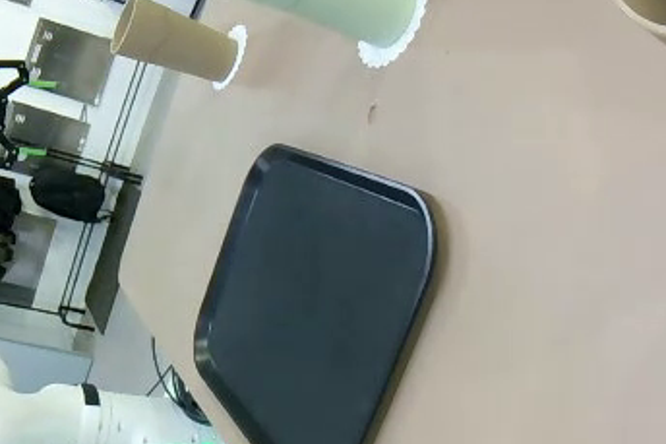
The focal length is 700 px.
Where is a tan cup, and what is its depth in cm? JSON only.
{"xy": [151, 33], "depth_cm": 86.3}
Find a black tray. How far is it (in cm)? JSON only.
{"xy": [320, 278], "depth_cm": 61.6}
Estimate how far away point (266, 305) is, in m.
0.693
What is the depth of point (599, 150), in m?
0.373
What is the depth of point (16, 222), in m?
4.288
